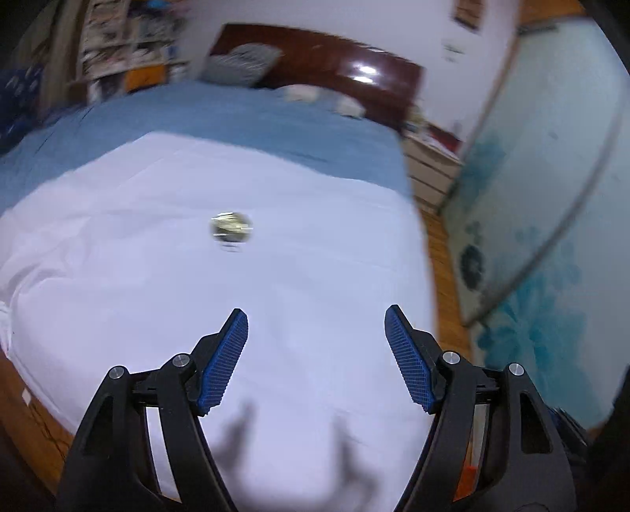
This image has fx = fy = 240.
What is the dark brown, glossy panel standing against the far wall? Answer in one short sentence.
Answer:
It is the headboard of a bed.
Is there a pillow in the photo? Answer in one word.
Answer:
Yes
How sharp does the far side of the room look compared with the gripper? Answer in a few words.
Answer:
Blurrier than the gripper
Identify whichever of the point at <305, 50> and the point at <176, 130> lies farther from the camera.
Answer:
the point at <305, 50>
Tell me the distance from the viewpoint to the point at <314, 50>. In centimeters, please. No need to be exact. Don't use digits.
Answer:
one hundred fifty-two centimetres
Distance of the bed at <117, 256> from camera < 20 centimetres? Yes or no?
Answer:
no
